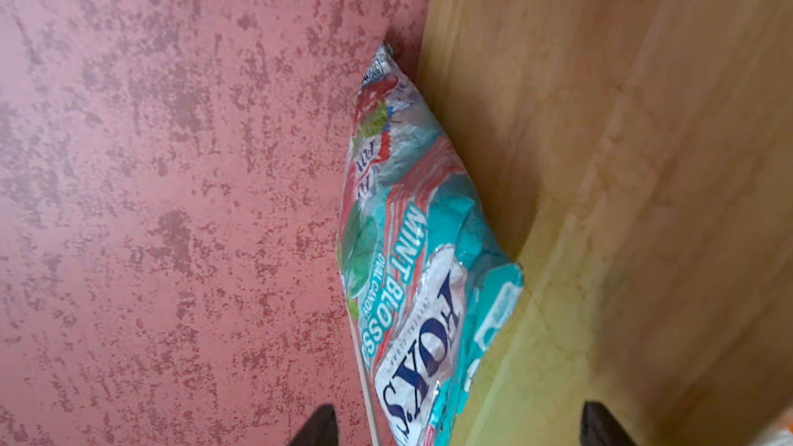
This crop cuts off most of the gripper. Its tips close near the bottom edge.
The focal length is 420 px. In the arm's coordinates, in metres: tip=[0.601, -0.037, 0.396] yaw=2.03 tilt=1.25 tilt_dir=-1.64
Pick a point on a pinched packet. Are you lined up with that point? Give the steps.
Pinched packet: at (432, 282)
Where the gripper would land, going straight down: (593, 398)
Gap right in the image ≈ -0.062 m
Gap up in the image ≈ 0.019 m
Image right, in the arm's axes = (cos(yaw), sin(yaw)) = (cos(2.03), sin(2.03)) = (-0.443, 0.896)
Image up, in the arm's axes = (-sin(yaw), cos(yaw)) = (-0.896, -0.443)
Move = gap right * image right + gap up * image up = -0.062 * (-0.443, 0.896) + 0.019 * (-0.896, -0.443) = (0.010, -0.064) m
Target = tip + move = (0.601, -0.037) + (0.010, -0.064) = (0.611, -0.101) m
Distance to move = sqrt(0.010^2 + (-0.064)^2) = 0.065 m
Lined up (within 0.02 m)? 0.065 >= 0.02, so no
